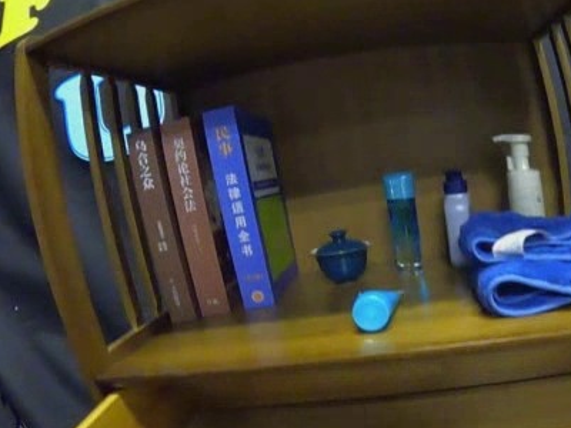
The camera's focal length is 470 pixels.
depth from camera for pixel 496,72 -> 0.631 meters
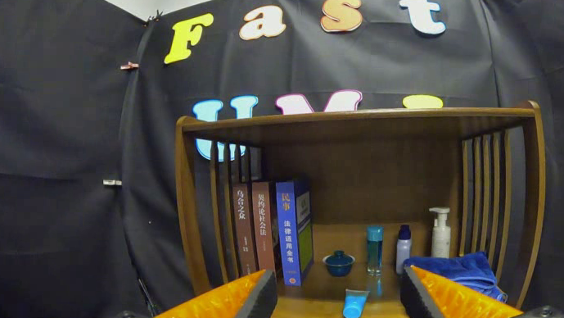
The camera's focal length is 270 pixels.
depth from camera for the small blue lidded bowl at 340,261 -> 0.563 meters
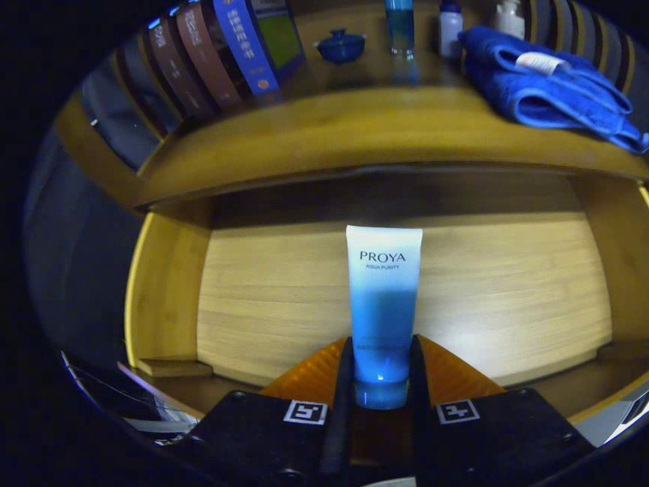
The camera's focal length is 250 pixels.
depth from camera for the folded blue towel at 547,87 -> 0.079 meters
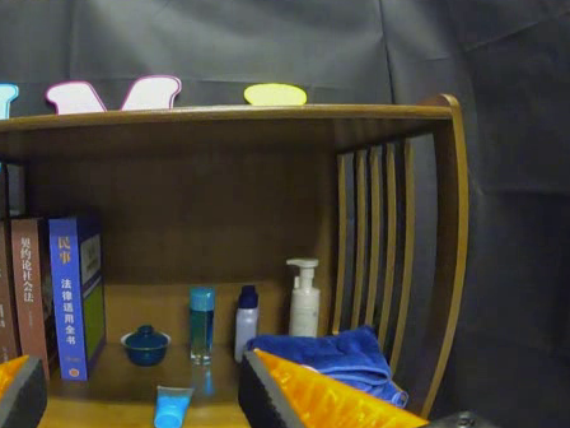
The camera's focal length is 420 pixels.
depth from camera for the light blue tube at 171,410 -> 0.422 meters
